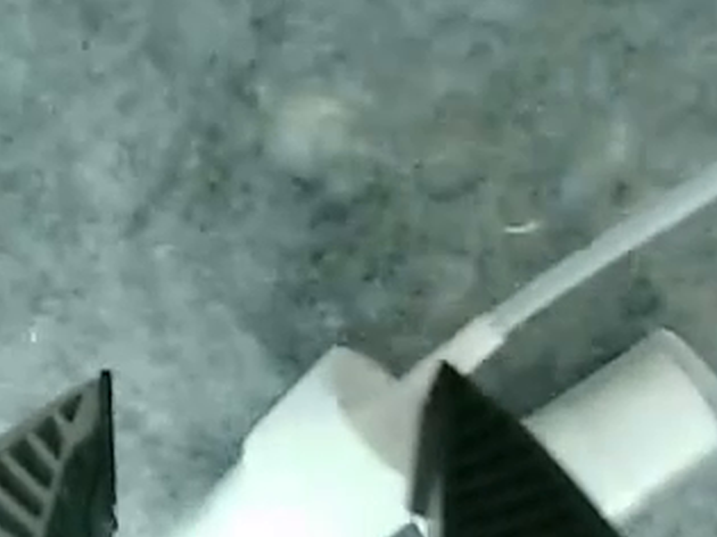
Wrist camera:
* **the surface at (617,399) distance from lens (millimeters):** 136
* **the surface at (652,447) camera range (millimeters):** 134
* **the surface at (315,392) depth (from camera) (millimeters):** 126
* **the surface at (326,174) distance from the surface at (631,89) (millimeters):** 37
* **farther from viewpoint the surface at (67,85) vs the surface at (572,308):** surface at (572,308)
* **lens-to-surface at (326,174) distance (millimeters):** 124
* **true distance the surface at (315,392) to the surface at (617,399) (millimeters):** 39
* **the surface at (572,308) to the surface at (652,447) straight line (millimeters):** 20
